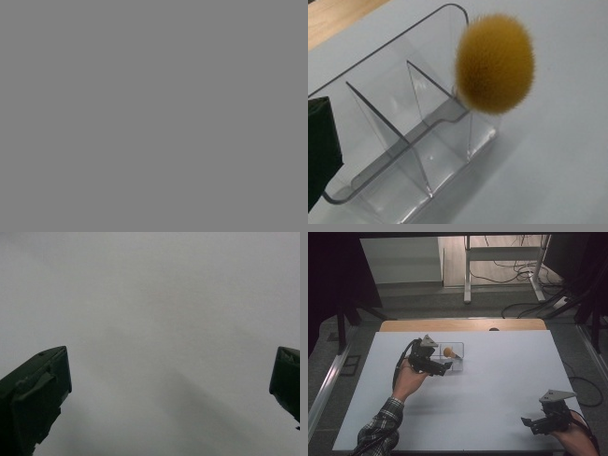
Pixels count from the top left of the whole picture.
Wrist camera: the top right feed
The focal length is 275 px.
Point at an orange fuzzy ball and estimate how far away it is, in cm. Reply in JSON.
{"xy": [495, 64], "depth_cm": 8.7}
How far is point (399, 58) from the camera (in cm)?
17.4
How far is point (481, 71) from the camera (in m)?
0.09
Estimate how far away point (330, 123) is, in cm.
8.3
